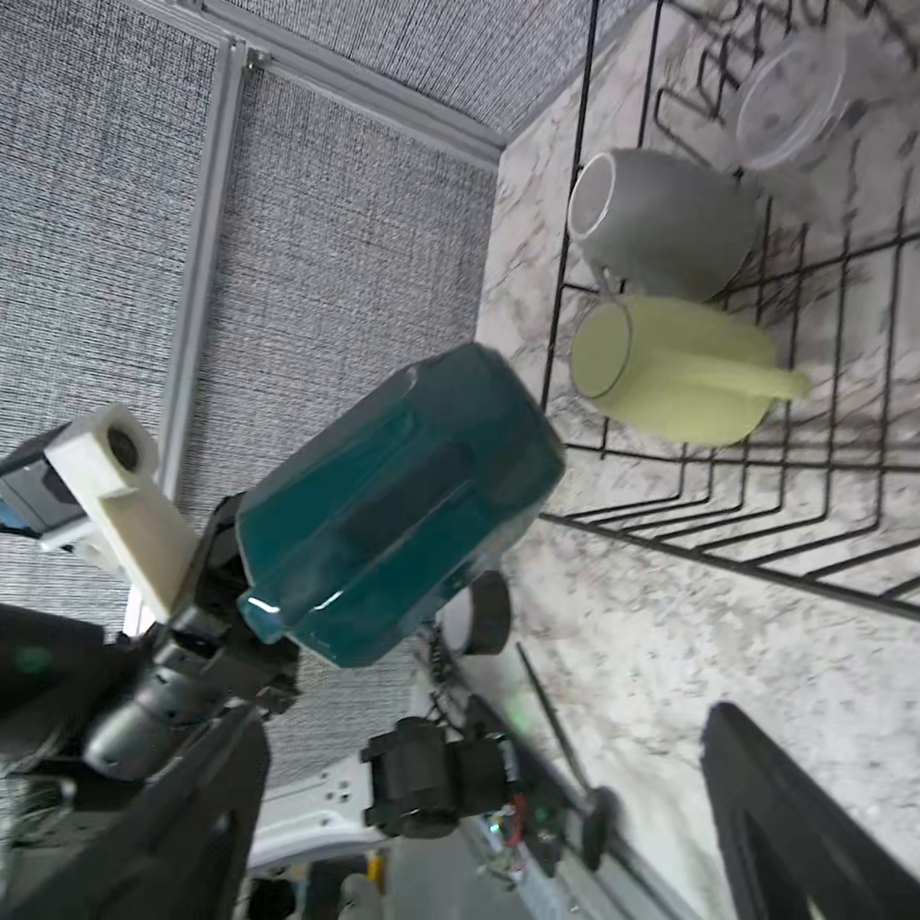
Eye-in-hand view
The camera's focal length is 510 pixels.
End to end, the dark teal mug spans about 116 mm.
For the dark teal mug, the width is 70 mm.
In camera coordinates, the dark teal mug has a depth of 162 mm.
